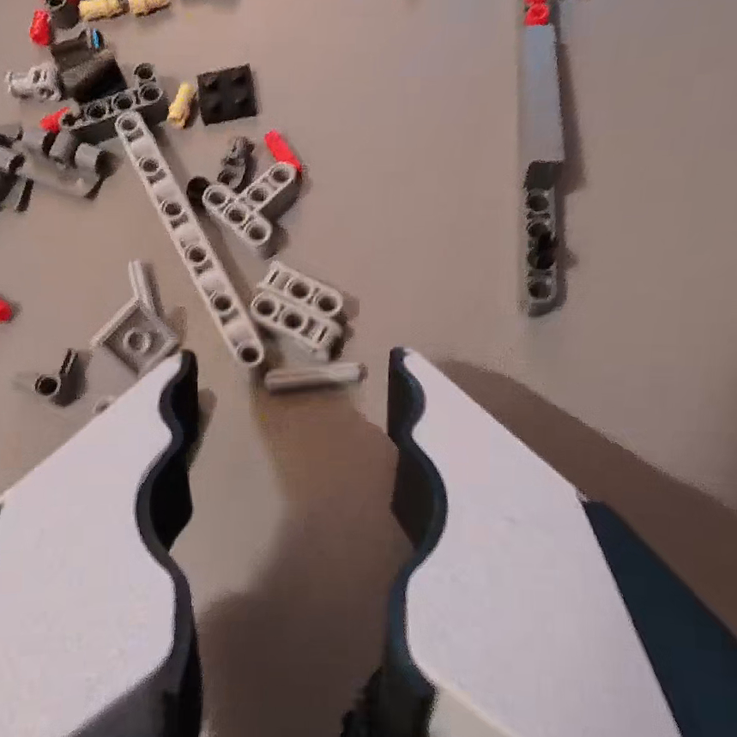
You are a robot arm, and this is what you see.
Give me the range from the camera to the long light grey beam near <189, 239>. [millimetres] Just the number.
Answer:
182
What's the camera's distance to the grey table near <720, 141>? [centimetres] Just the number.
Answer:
19.4
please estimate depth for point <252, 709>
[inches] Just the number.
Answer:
5.7
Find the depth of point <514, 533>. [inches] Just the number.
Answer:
3.5
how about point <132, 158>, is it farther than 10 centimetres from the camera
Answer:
yes
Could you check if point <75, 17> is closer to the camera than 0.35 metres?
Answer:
yes
